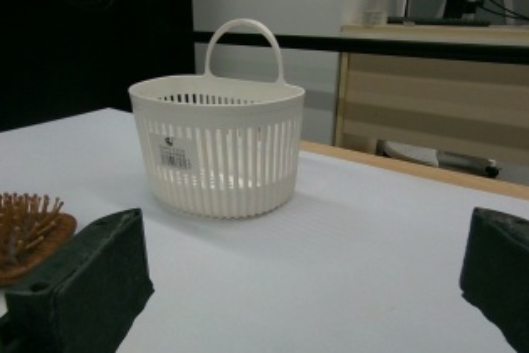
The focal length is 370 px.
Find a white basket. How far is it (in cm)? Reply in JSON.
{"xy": [217, 155], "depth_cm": 28.8}
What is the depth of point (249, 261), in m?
0.268
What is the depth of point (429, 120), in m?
1.354
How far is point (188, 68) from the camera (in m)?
1.499
